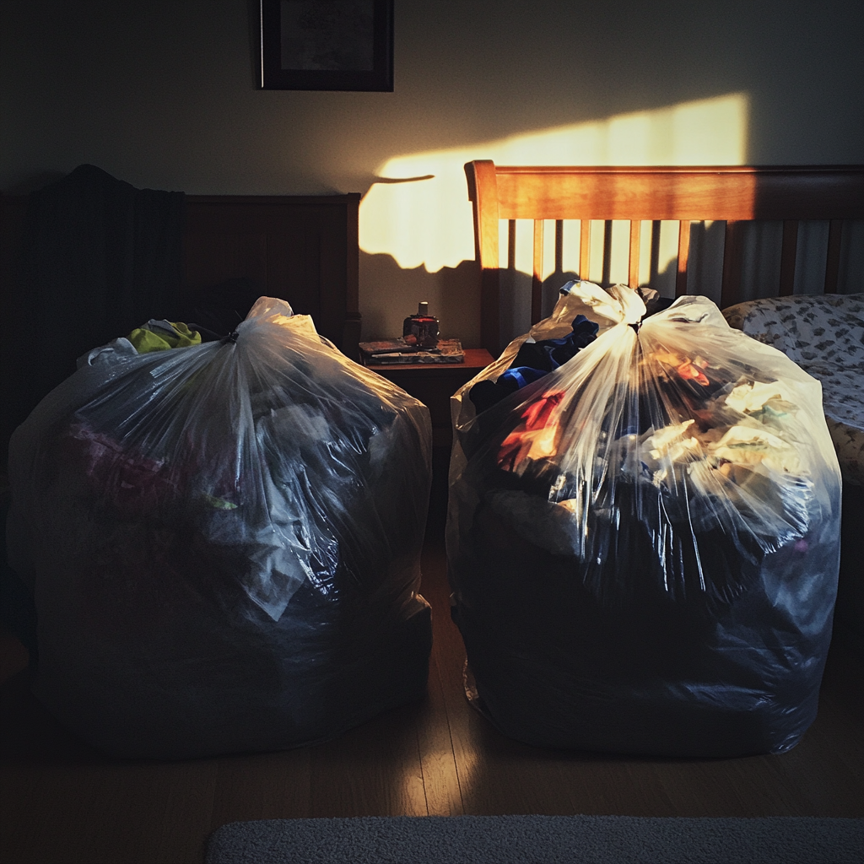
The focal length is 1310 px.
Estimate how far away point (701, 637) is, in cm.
240.4
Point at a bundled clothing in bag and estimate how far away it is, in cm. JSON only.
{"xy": [645, 534], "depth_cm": 241.2}
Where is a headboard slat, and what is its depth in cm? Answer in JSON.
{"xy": [788, 256], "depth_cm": 363.4}
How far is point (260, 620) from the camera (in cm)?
241.3
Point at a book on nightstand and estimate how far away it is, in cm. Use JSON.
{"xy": [410, 353], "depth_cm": 340.4}
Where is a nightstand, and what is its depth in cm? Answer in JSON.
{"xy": [439, 407], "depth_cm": 337.4}
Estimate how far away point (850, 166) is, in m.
3.599
